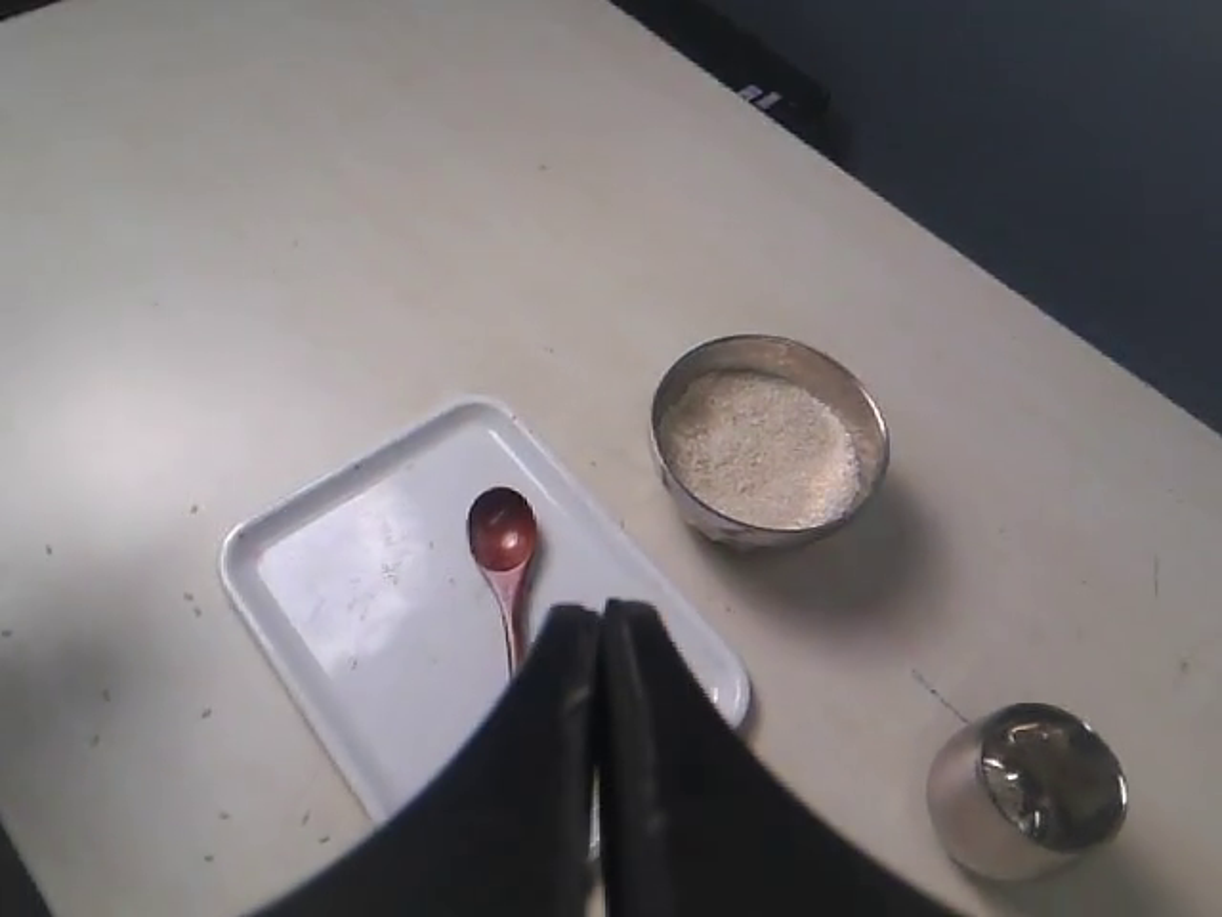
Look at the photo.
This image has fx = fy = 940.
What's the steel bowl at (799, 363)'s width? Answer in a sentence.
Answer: The breadth of the steel bowl at (799, 363) is about 14 centimeters.
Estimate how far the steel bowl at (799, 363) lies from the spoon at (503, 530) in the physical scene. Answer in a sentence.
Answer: distance from the spoon at (503, 530) to the steel bowl at (799, 363) is roughly 21 centimeters
